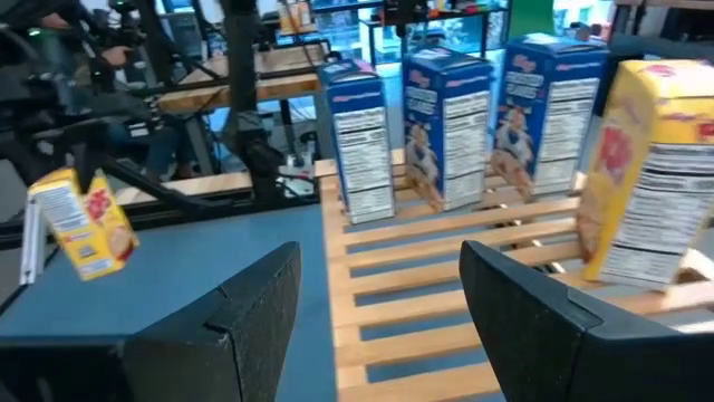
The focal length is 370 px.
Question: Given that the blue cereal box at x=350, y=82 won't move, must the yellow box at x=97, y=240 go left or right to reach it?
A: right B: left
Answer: A

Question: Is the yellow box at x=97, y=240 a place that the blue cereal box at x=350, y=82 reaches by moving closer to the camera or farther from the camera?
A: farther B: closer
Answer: A

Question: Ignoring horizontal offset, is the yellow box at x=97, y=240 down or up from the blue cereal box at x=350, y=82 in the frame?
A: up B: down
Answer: B

